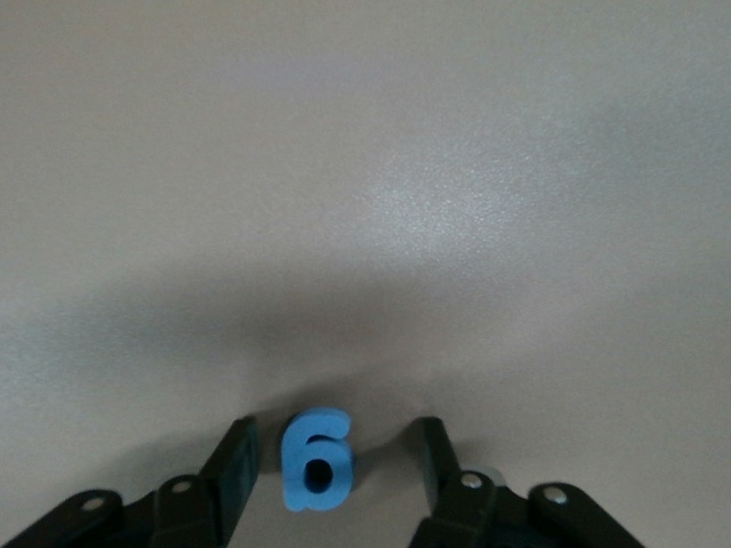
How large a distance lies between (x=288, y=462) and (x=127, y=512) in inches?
1.86

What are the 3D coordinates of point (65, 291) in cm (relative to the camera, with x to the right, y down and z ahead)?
(-10.1, 0.5, 14.7)

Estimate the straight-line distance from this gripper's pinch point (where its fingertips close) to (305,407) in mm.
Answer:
24

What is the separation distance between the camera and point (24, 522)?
149mm

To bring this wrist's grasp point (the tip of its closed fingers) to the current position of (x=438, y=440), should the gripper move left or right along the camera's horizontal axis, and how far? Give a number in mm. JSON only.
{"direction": "right", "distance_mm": 33}

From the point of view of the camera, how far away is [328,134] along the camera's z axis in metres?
0.145

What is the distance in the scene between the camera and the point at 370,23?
143 mm

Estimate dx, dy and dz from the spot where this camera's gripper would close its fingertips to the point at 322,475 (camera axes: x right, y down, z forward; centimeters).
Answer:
(-0.5, 0.8, -1.5)

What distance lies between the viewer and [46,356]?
0.483 feet

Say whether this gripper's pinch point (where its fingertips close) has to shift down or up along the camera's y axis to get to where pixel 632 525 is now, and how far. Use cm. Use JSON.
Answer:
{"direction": "down", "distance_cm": 2.5}

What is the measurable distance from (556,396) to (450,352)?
3.9 cm

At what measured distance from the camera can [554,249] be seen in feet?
0.478

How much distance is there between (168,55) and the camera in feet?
0.474

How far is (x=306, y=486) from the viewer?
0.142 m

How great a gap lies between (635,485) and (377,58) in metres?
0.167

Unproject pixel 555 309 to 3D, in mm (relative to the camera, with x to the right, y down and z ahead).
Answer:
(62, 11, 146)

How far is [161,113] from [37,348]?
0.089m

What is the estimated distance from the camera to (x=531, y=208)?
14.5 centimetres

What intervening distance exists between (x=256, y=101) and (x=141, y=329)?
0.279 feet

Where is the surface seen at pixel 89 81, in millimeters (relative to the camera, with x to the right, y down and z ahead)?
(-92, -64, 145)

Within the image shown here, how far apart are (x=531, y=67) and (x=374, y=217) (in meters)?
0.071

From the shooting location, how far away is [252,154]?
0.145 meters
